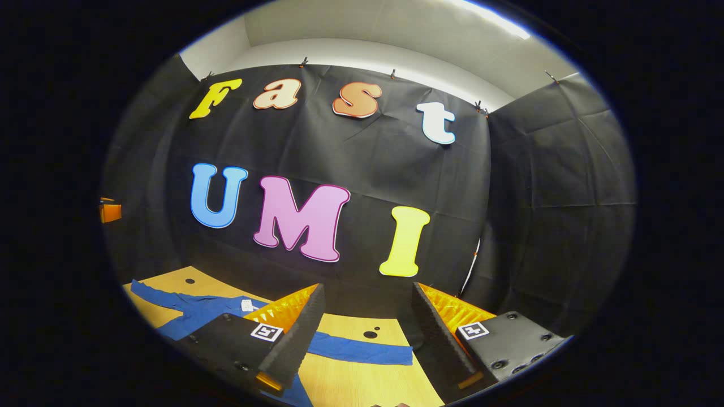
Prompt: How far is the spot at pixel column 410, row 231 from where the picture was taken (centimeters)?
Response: About 67.1 centimeters.

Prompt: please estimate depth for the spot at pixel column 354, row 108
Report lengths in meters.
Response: About 0.690 meters.

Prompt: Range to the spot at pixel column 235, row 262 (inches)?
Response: About 24.7 inches.

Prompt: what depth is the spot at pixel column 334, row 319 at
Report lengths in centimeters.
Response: About 62.4 centimeters.

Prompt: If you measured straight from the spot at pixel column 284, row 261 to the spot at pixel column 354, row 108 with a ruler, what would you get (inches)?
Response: About 31.0 inches.

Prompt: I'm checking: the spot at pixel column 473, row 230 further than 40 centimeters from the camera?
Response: Yep.

